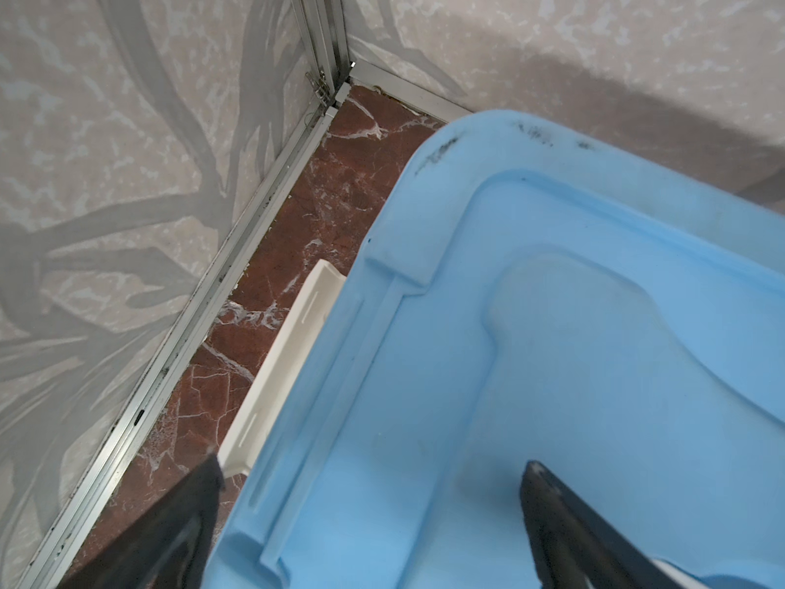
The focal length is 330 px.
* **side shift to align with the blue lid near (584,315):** Right by 77mm
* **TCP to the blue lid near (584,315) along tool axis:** 37mm
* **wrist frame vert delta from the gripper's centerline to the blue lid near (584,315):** Up by 30mm
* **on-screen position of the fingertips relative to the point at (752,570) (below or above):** Above
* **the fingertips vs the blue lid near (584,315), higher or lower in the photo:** Lower
